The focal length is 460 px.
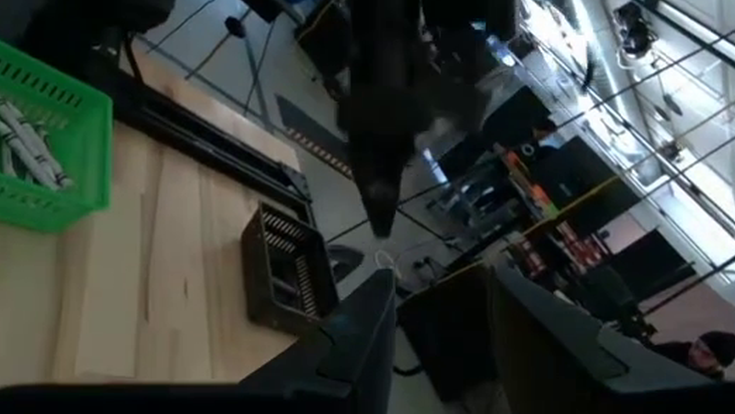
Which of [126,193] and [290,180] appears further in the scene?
[290,180]

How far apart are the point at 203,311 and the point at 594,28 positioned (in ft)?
15.291

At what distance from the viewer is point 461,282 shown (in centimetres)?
249.1

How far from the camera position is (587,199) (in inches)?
117.19

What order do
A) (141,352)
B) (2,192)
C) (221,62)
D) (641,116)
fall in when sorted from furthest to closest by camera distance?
(641,116) > (221,62) > (141,352) > (2,192)

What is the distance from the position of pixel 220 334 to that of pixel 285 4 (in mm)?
720

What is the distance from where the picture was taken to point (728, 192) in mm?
3520

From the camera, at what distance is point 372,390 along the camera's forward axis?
74 mm

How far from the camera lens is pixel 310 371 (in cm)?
6.0

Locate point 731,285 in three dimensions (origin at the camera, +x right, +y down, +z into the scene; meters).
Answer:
(2.806, 0.604, 3.293)

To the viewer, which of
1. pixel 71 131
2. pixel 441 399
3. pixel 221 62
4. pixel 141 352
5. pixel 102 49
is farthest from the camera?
pixel 221 62

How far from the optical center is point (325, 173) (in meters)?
3.269

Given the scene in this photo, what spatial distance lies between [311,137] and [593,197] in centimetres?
203.8

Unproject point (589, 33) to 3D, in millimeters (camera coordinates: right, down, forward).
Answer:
(2094, -1642, 4140)

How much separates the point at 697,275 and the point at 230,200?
3.709 m

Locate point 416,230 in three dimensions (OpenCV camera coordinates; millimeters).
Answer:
(424, 200, 3915)

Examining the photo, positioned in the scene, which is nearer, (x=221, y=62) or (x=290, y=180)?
(x=290, y=180)

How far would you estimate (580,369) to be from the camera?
0.200 feet

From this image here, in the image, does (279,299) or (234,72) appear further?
(234,72)

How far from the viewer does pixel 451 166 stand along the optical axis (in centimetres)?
448.9

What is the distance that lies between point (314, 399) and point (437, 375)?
104.99 inches

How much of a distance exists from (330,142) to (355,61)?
3.401 meters

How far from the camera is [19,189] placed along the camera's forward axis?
1.117 feet
